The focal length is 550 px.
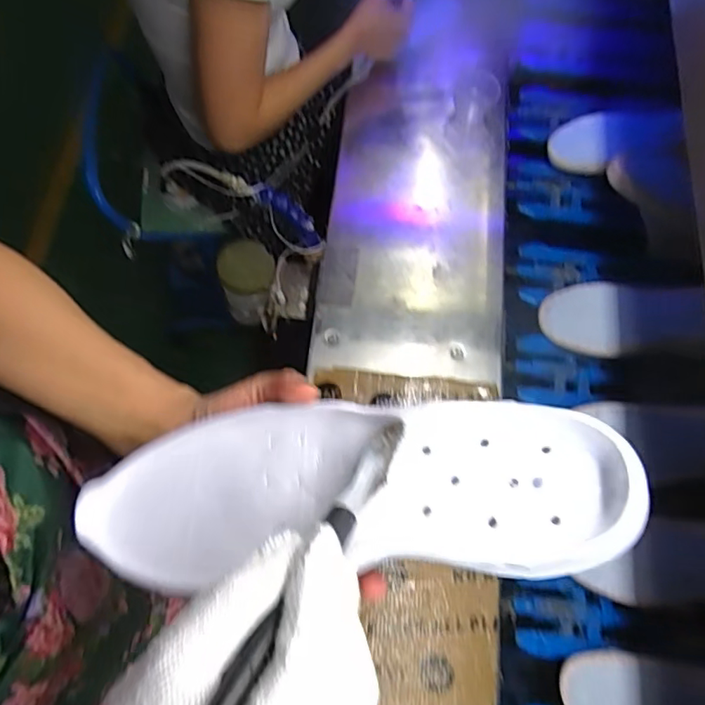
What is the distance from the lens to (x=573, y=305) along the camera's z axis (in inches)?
27.10

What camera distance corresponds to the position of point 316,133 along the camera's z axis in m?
0.885

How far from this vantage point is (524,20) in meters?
0.951

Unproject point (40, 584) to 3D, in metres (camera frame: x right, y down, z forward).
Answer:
(-0.172, 0.128, 0.301)

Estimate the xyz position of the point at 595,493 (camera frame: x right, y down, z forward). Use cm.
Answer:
(11.5, 6.6, 25.7)

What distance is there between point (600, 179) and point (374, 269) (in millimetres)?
353

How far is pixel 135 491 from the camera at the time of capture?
290 millimetres

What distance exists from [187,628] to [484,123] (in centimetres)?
76.3

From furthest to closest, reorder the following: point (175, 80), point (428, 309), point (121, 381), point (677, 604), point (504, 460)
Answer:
point (175, 80)
point (428, 309)
point (677, 604)
point (121, 381)
point (504, 460)

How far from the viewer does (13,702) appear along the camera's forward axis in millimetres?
298

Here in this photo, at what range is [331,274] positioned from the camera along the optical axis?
686mm

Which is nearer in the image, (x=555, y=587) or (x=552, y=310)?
(x=555, y=587)

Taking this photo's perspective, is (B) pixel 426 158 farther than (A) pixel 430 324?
Yes

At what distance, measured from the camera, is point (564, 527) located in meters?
0.256

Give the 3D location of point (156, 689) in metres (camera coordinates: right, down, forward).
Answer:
(-0.068, 0.118, 0.191)

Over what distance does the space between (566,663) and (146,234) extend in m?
0.880

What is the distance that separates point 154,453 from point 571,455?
21.7 centimetres

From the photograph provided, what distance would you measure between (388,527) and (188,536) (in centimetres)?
10.5

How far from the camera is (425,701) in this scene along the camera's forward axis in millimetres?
532

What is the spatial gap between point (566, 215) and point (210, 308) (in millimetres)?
794

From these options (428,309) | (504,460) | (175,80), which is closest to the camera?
(504,460)

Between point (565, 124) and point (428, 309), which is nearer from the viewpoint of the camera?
point (428, 309)

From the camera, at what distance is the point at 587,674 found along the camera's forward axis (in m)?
0.560
